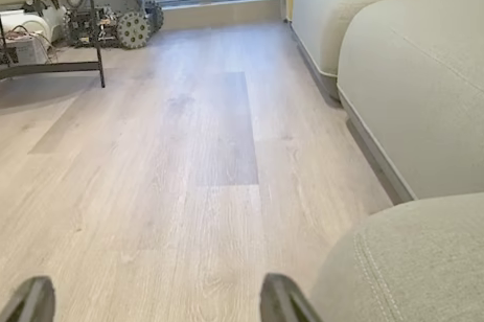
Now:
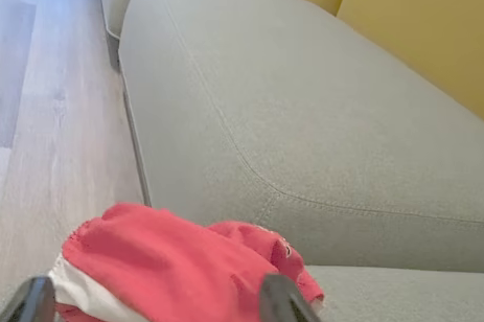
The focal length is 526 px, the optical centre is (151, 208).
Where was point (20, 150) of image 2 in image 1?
[266, 184]
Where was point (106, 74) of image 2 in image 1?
[324, 111]
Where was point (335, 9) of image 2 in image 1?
out of view
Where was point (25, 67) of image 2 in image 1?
[251, 121]
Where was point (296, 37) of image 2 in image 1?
out of view
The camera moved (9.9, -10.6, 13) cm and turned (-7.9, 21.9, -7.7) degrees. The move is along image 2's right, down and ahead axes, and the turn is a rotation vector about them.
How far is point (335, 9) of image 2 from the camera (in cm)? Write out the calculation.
In image 1: out of view, so can't triangulate
Depth ≈ 157.9 cm
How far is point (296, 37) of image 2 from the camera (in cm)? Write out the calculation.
In image 1: out of view, so can't triangulate
Depth ≈ 104.0 cm
